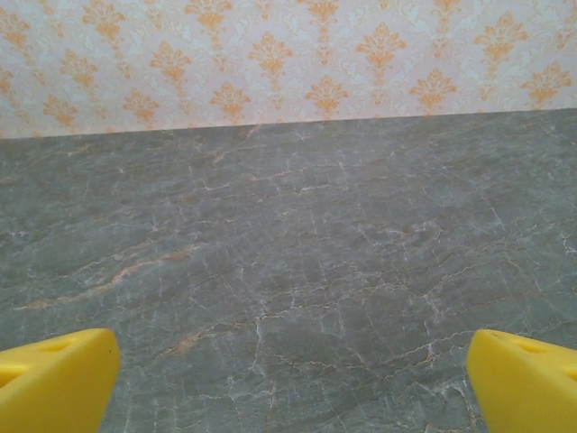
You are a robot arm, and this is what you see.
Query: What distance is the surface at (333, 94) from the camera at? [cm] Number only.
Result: 49.5
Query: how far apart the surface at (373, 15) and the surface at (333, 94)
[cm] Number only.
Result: 11.0
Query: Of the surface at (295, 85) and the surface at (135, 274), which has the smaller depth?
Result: surface at (135, 274)
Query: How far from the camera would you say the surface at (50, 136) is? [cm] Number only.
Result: 58.0
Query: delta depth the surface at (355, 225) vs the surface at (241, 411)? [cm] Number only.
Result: 11.5
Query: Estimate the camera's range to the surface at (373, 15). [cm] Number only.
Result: 42.2
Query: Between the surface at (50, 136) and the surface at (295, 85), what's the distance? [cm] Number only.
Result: 41.8
